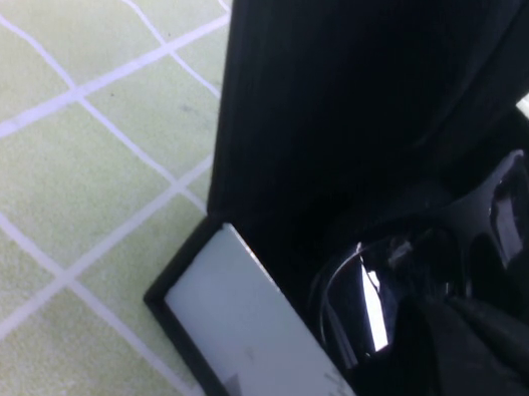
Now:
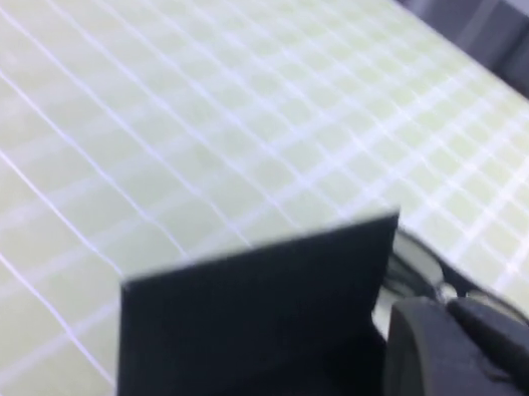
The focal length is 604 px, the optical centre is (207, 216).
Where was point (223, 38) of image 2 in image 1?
out of view
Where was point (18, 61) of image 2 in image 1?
out of view
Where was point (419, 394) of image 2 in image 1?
on the gripper
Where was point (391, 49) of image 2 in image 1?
out of view
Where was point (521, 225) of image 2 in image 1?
out of view
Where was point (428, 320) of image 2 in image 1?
on the gripper
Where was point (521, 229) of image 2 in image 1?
out of view
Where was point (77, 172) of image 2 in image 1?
out of view
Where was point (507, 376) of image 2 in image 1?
on the gripper
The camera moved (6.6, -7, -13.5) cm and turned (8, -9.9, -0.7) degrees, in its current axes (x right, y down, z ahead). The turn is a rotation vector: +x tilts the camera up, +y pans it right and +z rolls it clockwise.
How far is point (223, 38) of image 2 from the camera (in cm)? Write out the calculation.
Match in image 1: out of view, so can't triangulate
Depth by eye ≈ 57.3 cm
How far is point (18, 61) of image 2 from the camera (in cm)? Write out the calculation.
Match in image 1: out of view, so can't triangulate
Depth by eye ≈ 44.9 cm
